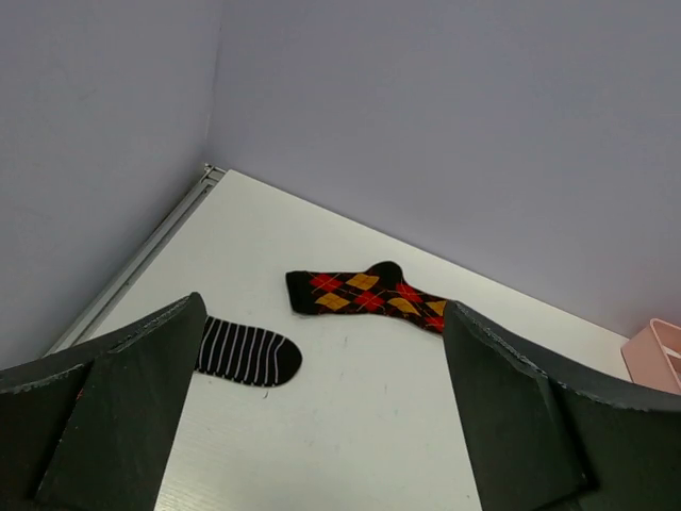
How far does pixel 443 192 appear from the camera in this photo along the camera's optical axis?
71.8cm

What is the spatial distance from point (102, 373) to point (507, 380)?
0.284ft

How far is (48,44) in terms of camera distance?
32.5cm

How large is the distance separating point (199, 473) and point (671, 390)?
0.72 meters

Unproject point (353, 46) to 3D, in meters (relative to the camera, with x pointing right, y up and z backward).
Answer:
(0.022, 0.306, -0.598)

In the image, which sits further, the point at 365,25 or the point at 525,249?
the point at 525,249

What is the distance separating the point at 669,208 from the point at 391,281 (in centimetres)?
44.8

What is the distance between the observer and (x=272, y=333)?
568 millimetres

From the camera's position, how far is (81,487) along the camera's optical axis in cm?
8.0

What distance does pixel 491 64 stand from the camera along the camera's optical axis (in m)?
0.57

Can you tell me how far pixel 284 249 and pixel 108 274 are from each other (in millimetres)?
259

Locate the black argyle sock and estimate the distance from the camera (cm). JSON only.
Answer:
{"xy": [365, 295], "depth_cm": 66.2}

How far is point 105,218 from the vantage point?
1.681 ft

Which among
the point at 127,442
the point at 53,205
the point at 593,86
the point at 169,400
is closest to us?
the point at 127,442

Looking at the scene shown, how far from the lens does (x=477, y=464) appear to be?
0.11 m

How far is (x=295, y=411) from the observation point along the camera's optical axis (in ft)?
1.68

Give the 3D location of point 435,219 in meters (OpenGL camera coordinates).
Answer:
(0.176, 0.070, -0.757)

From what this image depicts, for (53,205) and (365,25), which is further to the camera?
(365,25)
